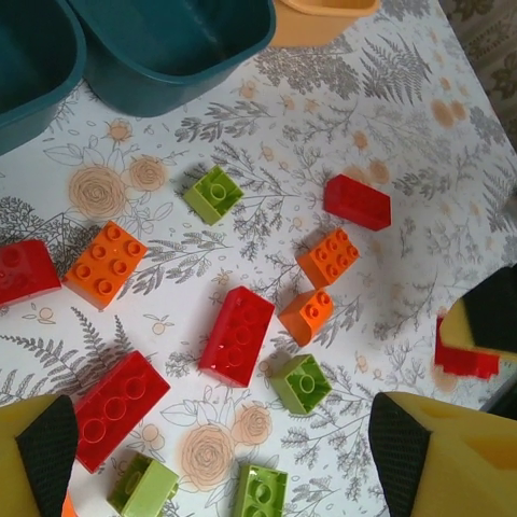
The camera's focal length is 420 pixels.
Q: How far sideways must you move the gripper to be aligned with the red lego located at <231, 352>?
A: 0.009 m to the right
Q: How far sideways must you move the gripper to be aligned with the orange lego located at <114, 253>?
A: 0.066 m to the right
B: 0.066 m to the left
A: B
Q: How far sideways must you move the gripper to be aligned with the green lego located at <214, 194>?
A: 0.003 m to the left
